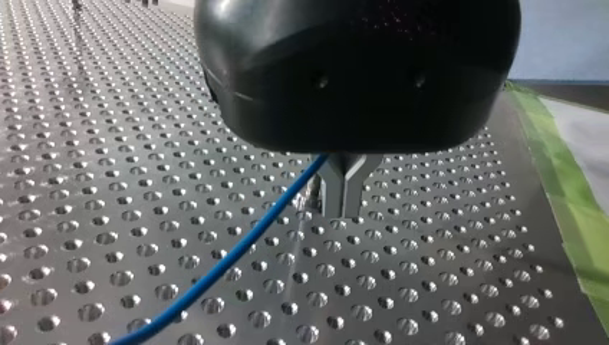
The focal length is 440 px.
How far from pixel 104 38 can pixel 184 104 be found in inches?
7.40

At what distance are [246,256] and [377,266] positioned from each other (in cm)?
6.5

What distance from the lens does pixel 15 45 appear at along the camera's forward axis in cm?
40.3

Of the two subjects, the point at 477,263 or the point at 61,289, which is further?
the point at 477,263

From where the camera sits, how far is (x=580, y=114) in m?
0.544

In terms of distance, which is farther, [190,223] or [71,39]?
[71,39]

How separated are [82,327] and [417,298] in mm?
139

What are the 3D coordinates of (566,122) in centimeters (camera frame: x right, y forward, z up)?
(29.4, 50.1, 7.2)

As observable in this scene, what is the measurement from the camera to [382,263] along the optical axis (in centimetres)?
22.0

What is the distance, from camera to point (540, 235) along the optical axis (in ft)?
0.891

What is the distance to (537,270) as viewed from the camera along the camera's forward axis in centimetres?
24.1

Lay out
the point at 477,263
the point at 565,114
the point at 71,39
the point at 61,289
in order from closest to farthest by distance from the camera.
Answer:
the point at 61,289, the point at 477,263, the point at 71,39, the point at 565,114

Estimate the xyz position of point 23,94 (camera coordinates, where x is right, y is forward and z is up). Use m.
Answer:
(-0.207, 0.317, 0.067)

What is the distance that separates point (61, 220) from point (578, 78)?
0.664m

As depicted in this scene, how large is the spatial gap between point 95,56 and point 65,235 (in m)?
0.273

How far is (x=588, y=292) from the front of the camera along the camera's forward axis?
0.229m

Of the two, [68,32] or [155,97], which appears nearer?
[155,97]

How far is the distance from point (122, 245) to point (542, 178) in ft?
1.015

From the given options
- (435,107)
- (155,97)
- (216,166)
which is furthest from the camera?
(155,97)

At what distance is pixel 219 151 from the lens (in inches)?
11.71

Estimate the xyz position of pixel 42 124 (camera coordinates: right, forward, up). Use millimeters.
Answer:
(-173, 284, 40)

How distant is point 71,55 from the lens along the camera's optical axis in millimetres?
405

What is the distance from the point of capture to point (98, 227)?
207mm
